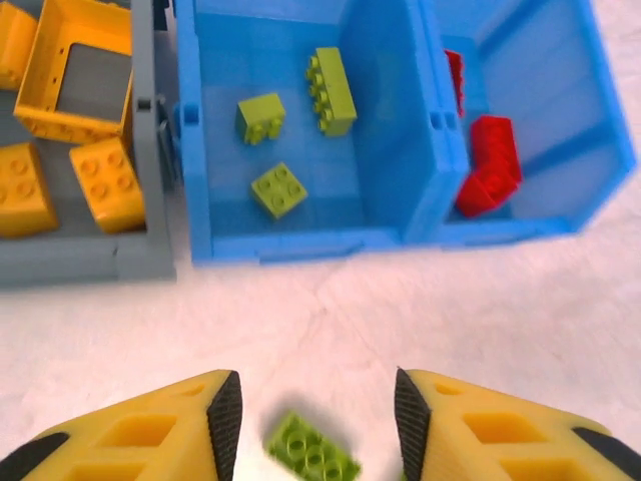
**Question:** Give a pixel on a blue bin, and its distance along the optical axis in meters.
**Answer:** column 301, row 245, 0.257m

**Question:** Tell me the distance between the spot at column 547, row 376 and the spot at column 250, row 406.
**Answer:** ~0.262m.

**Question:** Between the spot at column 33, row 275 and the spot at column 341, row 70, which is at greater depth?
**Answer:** The spot at column 341, row 70.

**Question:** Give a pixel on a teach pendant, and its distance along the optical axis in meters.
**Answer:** There isn't a teach pendant in this view.

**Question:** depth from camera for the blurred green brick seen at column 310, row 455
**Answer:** ~0.264m.

